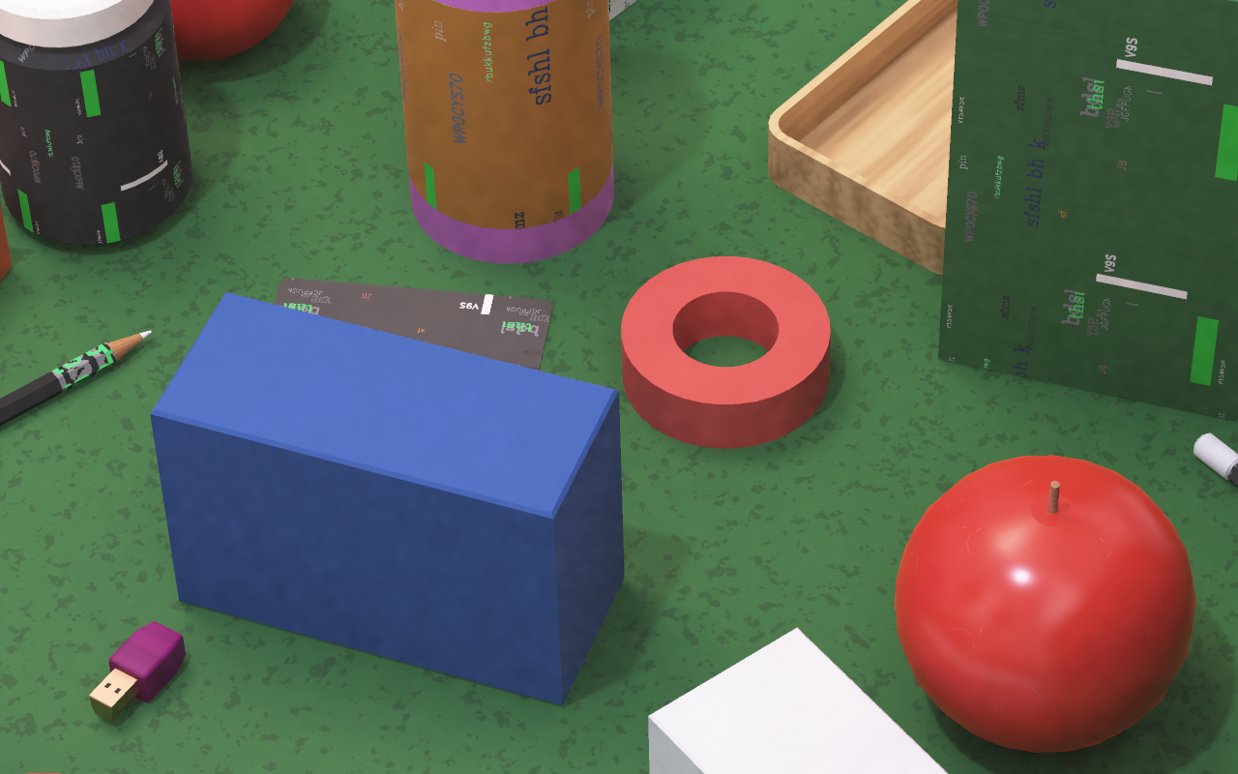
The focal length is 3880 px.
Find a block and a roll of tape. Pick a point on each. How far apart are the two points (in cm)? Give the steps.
Block: at (393, 495), depth ≈ 105.0 cm
Roll of tape: at (725, 392), depth ≈ 114.7 cm
Difference across the image ≈ 9.7 cm
Depth difference = 114.7 − 105.0 = 9.7 cm
Straight-line distance = √(difference across the image² + depth difference²) = √(9.7² + 9.7²) = 13.7 cm
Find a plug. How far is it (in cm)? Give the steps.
Location: (139, 669)
Edges: (97, 714), (174, 632)
Size in pixels = √((174 − 97)² + (714 − 632)²) = 112 px
Real size ≈ 3.2 cm
Depth = focal length × real size ÷ size in pixels = 3880 × 3.2 ÷ 112 = 110.9 cm
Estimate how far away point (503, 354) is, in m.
1.185
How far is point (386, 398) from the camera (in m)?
1.063
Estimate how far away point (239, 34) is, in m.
1.256
